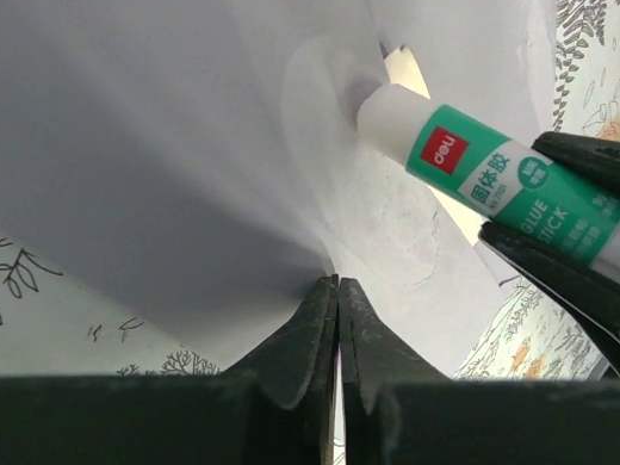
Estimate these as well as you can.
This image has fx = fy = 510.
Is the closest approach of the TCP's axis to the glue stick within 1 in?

Nope

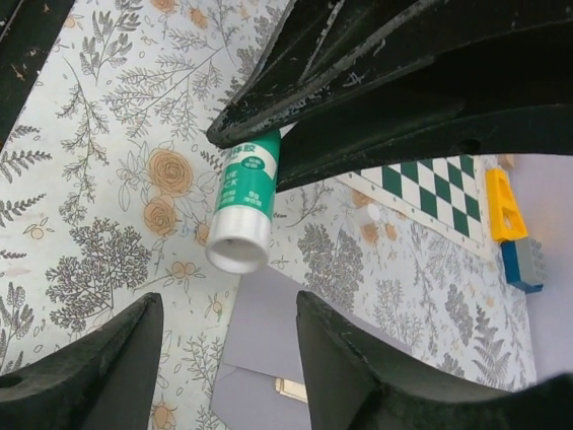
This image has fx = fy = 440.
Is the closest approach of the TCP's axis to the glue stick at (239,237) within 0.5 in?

Nope

